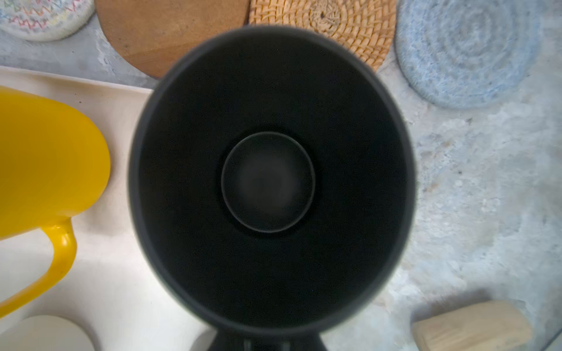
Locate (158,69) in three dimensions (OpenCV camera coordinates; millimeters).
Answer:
(-78, -72, 142)

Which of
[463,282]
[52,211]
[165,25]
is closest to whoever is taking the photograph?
[52,211]

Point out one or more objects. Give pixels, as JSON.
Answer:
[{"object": "black mug", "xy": [267, 182]}]

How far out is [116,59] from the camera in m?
0.15

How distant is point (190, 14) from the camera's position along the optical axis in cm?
13.9

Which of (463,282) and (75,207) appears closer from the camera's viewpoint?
(75,207)

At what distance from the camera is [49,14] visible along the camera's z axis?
145 mm

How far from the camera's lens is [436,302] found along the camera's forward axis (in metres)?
0.16

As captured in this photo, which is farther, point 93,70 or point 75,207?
point 93,70

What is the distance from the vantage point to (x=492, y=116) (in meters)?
0.15

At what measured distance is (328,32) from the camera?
0.14 meters

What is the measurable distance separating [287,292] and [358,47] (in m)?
0.16

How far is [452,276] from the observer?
0.532ft

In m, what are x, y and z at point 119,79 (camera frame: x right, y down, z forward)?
(-0.115, -0.070, 0.155)

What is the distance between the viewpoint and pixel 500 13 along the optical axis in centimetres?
14.0

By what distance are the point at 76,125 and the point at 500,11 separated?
0.988 ft

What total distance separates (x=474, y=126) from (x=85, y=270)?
332mm

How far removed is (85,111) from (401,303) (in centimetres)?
29.5
